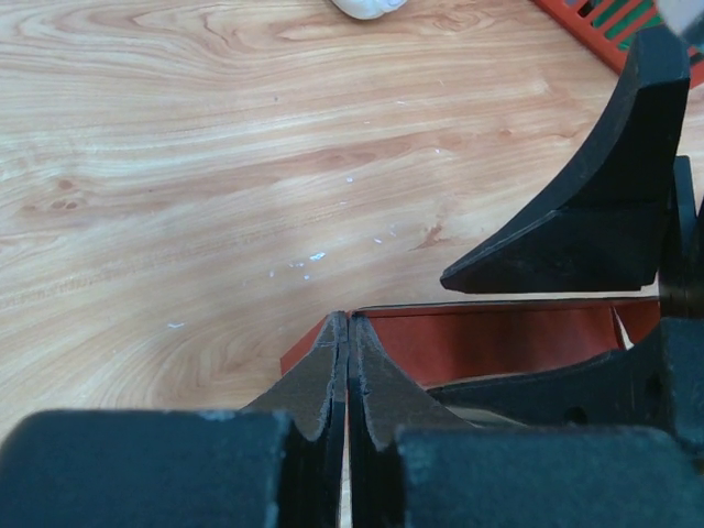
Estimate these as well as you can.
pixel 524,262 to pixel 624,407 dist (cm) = 8.5
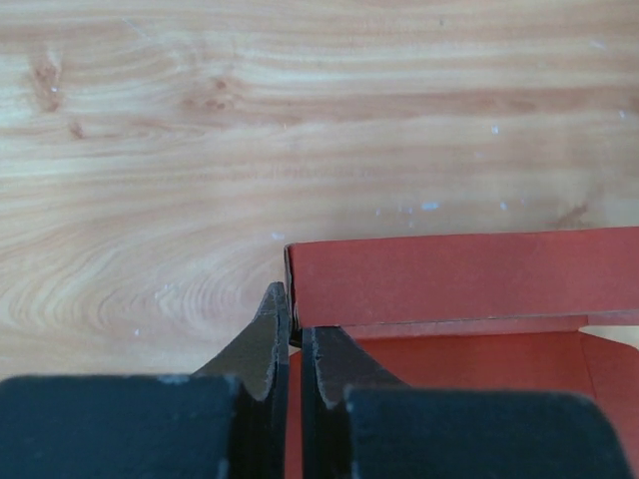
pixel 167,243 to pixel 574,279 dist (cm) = 17.6
